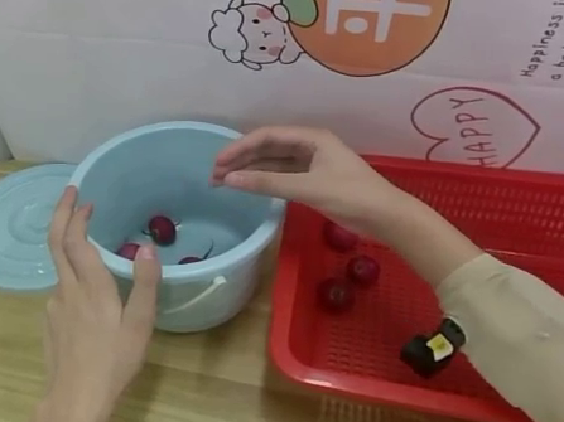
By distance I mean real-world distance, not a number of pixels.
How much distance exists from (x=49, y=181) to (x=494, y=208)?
0.49 metres

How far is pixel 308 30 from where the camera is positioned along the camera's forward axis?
505 mm

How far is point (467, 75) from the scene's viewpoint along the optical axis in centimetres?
53.0

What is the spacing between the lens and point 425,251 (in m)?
0.46

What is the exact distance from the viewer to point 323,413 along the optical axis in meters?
0.57

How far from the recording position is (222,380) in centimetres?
57.4

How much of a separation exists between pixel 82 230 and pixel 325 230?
0.29 m

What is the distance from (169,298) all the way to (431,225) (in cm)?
22.0

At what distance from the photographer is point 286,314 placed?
0.51m

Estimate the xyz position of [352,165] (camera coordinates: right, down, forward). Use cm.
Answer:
(5.2, -3.9, 46.6)

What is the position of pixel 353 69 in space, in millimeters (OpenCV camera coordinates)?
(64, -141, 535)

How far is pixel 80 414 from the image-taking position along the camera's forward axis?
42.1cm

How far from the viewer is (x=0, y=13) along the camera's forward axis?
0.55 meters

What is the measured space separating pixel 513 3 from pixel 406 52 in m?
0.09

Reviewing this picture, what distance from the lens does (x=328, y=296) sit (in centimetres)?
61.3

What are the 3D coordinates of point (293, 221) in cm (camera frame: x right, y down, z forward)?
(1.0, 1.0, 58.2)

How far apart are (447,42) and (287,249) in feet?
0.78

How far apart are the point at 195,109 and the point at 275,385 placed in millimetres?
300
